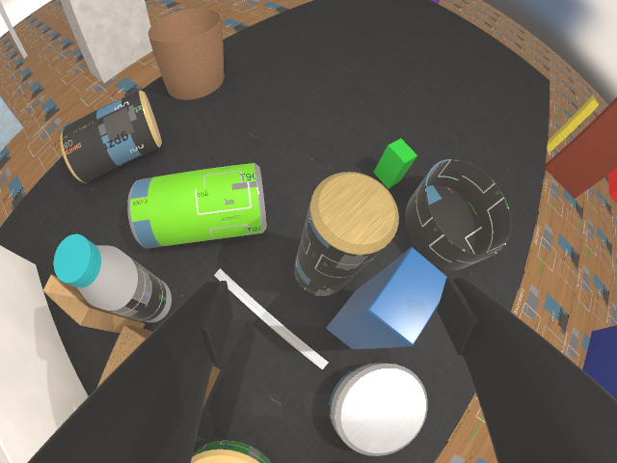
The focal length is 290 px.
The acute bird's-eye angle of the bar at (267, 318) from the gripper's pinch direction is 40 degrees.
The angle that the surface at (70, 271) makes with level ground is 0 degrees.
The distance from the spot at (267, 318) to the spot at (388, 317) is 6 inches.
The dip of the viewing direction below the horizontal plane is 66 degrees.
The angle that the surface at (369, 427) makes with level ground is 0 degrees.
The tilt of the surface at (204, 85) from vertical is 4 degrees.
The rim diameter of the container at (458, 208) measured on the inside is 4 inches.
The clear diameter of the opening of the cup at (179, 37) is 4 inches.
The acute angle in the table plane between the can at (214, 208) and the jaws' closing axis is 11 degrees.
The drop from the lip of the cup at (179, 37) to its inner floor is 4 inches.
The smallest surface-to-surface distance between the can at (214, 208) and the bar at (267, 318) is 1 inch.
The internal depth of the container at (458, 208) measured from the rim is 2 inches.
